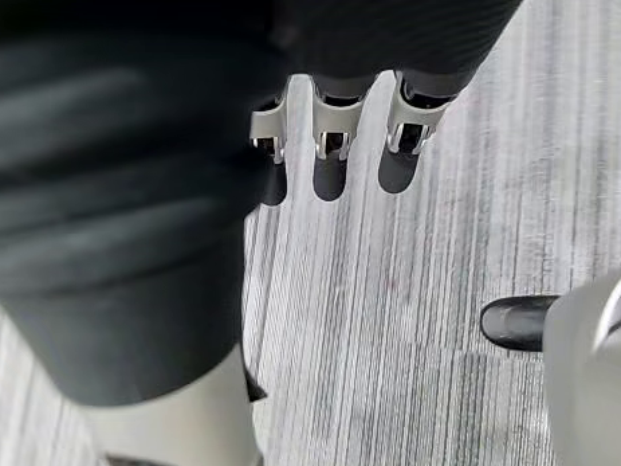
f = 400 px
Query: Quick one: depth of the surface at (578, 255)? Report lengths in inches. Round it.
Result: approx. 20 inches
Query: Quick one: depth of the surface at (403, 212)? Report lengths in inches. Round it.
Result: approx. 23 inches
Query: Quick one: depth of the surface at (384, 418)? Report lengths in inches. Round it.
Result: approx. 22 inches
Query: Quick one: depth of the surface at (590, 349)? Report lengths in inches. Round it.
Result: approx. 6 inches
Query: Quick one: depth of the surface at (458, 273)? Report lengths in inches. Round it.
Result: approx. 21 inches
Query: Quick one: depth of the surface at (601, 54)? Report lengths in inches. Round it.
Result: approx. 20 inches
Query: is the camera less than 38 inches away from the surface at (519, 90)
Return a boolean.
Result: true
